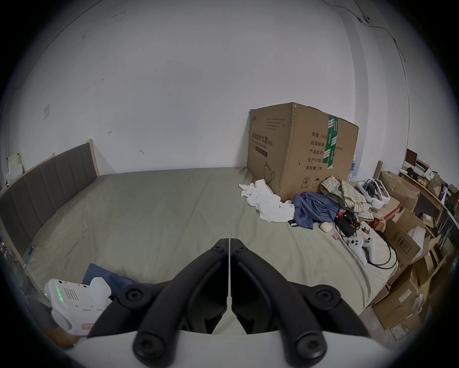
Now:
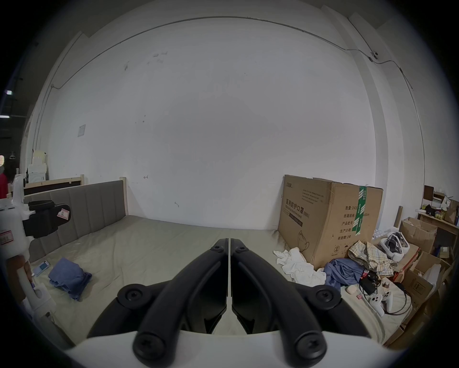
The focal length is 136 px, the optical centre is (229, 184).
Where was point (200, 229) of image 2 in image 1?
[167, 172]
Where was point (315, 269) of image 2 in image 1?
[283, 201]
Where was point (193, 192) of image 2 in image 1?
[156, 136]
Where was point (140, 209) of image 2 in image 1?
[109, 166]
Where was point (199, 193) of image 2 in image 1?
[161, 136]
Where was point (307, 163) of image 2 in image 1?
[275, 99]
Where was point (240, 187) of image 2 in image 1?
[203, 124]
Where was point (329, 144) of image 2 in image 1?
[300, 82]
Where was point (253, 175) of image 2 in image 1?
[215, 111]
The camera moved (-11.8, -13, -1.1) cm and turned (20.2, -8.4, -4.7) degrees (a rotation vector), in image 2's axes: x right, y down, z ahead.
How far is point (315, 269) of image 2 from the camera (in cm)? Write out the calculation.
Same point in image 1: (283, 201)
Lens distortion: too large to triangulate
Depth ≈ 55.3 cm
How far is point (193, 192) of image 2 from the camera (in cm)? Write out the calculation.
Same point in image 1: (156, 136)
Lens distortion: too large to triangulate
Depth ≈ 115.0 cm
